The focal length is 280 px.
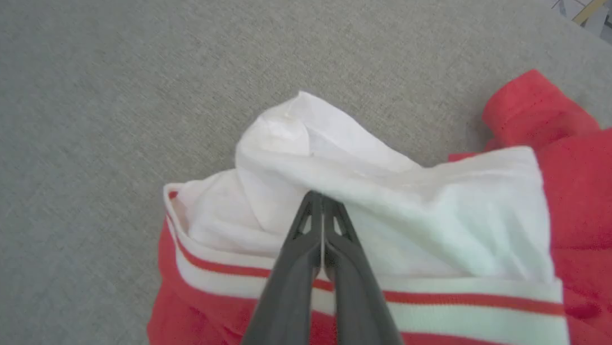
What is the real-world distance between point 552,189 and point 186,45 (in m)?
0.21

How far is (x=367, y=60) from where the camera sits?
6.78 inches

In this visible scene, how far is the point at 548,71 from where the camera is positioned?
18.0 centimetres

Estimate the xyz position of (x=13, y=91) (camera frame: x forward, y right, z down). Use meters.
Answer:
(0.166, -0.182, -0.050)

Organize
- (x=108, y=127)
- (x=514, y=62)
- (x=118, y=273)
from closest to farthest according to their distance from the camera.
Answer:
(x=118, y=273) → (x=108, y=127) → (x=514, y=62)

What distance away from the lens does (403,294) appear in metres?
0.10

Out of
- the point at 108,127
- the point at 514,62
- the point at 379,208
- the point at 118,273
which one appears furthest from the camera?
the point at 514,62

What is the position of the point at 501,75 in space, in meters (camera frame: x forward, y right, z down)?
(0.175, 0.128, -0.063)

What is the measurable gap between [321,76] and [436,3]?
108mm

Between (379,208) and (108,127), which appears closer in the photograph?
(379,208)

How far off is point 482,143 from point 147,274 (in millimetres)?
194

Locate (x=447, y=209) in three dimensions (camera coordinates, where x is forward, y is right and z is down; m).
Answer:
(0.102, 0.053, 0.014)

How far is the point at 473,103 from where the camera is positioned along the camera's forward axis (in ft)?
0.54

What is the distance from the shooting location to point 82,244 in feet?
0.46

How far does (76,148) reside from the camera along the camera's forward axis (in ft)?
0.51

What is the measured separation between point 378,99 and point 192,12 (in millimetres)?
135

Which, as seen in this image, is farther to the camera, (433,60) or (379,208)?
(433,60)

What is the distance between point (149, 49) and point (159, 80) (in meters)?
0.03

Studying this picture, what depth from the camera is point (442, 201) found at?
0.335 feet

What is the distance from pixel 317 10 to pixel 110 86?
13.9 centimetres

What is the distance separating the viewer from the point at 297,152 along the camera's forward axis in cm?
12.4

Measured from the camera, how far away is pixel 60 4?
0.605 ft

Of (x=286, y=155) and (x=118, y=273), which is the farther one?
(x=118, y=273)
